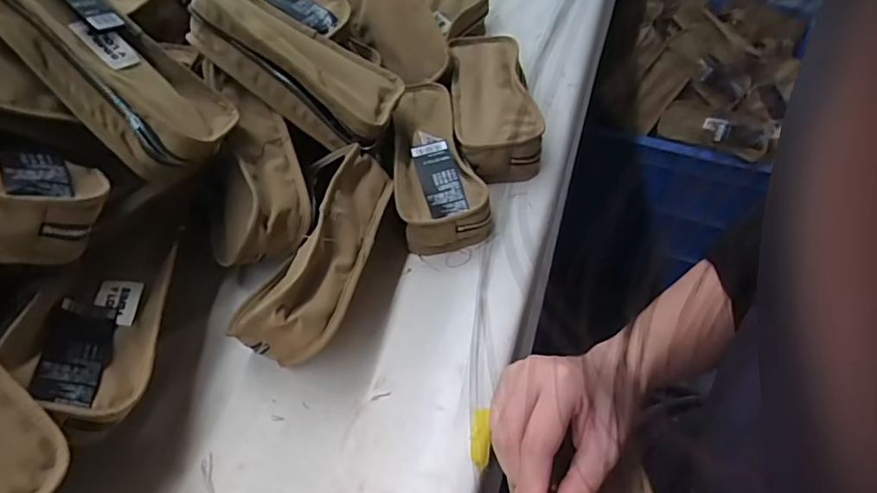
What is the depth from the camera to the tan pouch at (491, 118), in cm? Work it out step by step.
Edge pixels: (492, 35), (504, 182)
Physical size across the view ≈ 15.9 cm
Apparent size = √((504 − 492)² + (182 − 35)²) = 147 px
Focal length ≈ 540 px
Distance = focal length × physical size ÷ apparent size = 540 × 15.9 ÷ 147 = 58.4 cm
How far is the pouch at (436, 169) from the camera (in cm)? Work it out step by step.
Edge pixels: (406, 88), (457, 250)
Physical size across the view ≈ 16.8 cm
Apparent size = √((457 − 406)² + (250 − 88)²) = 170 px
Distance = focal length × physical size ÷ apparent size = 540 × 16.8 ÷ 170 = 53.4 cm
